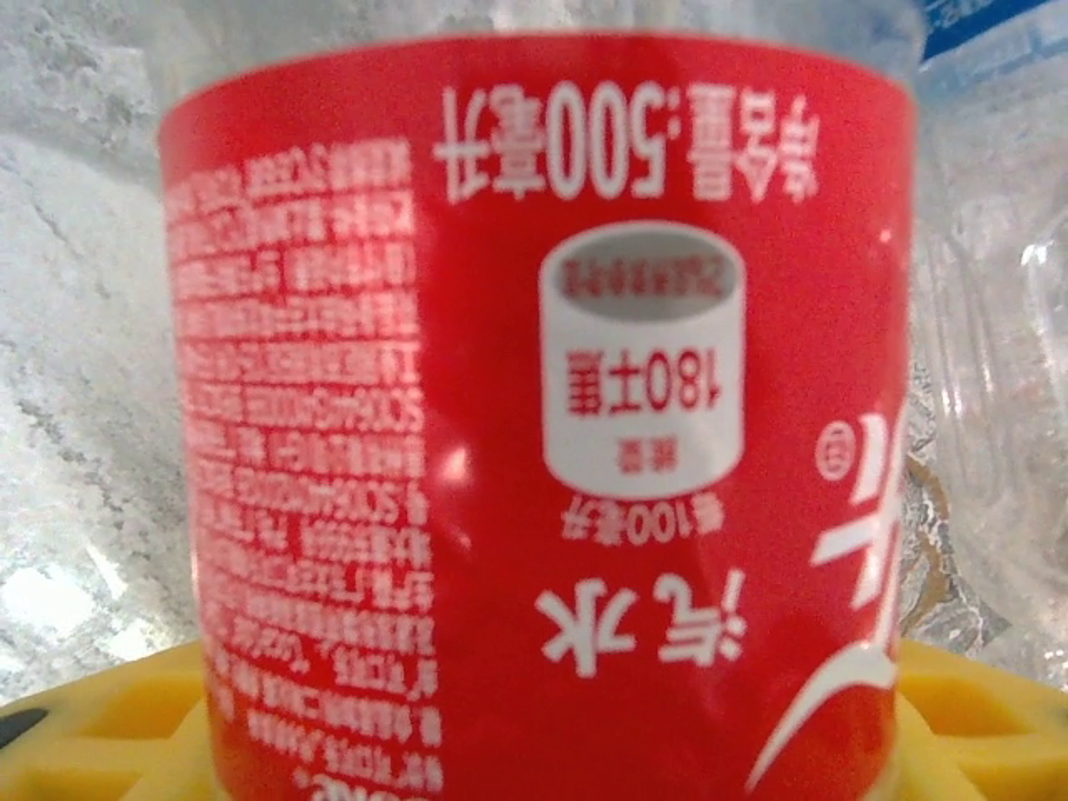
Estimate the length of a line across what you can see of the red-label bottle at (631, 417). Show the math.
Actual span ≈ 6.1 cm
Edge pixels: (184, 417), (901, 417)
Apparent span = 901 − 184 = 717 px
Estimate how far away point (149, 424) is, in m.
0.086
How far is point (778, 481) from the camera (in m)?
0.047
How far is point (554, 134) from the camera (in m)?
0.042
